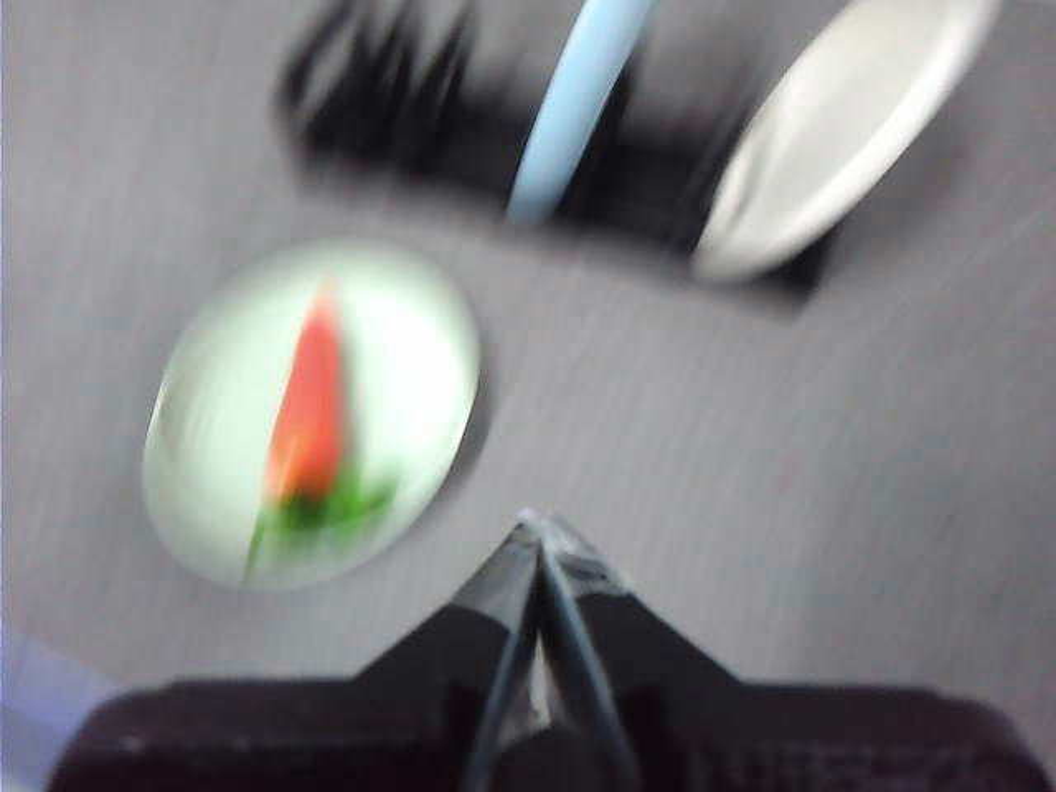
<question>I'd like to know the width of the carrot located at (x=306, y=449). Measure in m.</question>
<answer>0.036 meters</answer>
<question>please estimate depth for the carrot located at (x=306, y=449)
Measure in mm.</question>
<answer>428 millimeters</answer>
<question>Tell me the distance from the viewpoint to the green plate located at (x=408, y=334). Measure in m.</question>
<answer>0.517 meters</answer>
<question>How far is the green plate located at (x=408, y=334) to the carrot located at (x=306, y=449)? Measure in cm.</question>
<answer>12.3 centimeters</answer>
